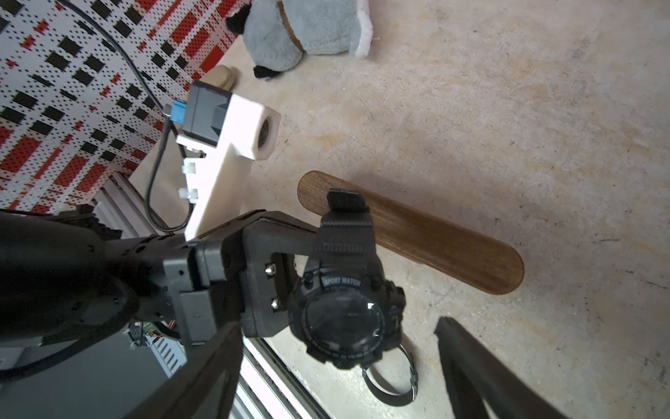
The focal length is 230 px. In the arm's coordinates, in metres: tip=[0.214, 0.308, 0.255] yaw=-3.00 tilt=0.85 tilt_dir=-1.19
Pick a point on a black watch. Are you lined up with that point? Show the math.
Black watch: at (344, 315)
Where the gripper would land, going straight down: (342, 337)
Offset right in the picture ≈ 0.001 m
Offset up in the picture ≈ 0.009 m
Picture right, in the arm's axes = (cos(yaw), sin(yaw)) = (cos(-3.00), sin(-3.00)) = (-0.990, -0.141)
Picture up, in the arm's axes = (-sin(yaw), cos(yaw)) = (0.141, -0.990)
Move = offset right * picture right + offset up * picture up = 0.001 * (-0.990, -0.141) + 0.009 * (0.141, -0.990) = (0.000, -0.009) m
New position = tip + move = (0.214, 0.308) + (0.000, -0.009) = (0.214, 0.299) m
Length of the move = sqrt(0.000^2 + (-0.009)^2) = 0.009 m
Lined up (within 0.02 m)? 0.009 < 0.02, so yes
